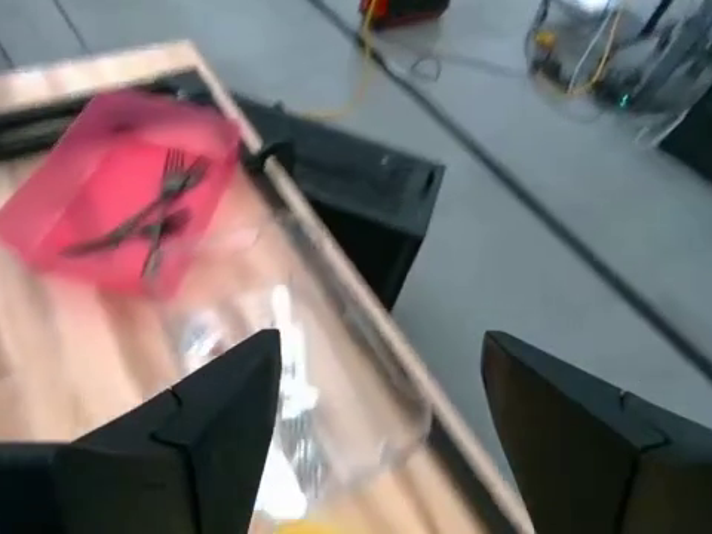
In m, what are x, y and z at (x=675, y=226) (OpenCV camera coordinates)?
(1.337, -0.171, 2.054)

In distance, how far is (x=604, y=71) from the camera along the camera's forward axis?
2.595m

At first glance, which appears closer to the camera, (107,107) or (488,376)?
(488,376)

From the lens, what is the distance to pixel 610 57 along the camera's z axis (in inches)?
103.16

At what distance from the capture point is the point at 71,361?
462mm

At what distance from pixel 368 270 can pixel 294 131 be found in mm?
368

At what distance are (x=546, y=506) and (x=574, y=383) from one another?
21 millimetres

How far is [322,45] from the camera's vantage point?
7.861 feet

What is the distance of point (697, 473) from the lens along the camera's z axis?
0.053 m

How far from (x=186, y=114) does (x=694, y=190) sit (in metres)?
2.372

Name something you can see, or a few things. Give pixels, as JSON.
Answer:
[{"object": "clear bin", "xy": [362, 401]}]

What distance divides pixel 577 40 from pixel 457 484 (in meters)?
2.976

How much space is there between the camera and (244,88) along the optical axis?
6.900ft

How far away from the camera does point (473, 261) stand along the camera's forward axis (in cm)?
174.9

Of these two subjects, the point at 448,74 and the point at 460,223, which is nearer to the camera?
the point at 460,223

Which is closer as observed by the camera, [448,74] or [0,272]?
[0,272]

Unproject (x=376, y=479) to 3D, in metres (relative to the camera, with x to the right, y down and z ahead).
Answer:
(0.018, 0.201, 0.452)

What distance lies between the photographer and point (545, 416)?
81 millimetres
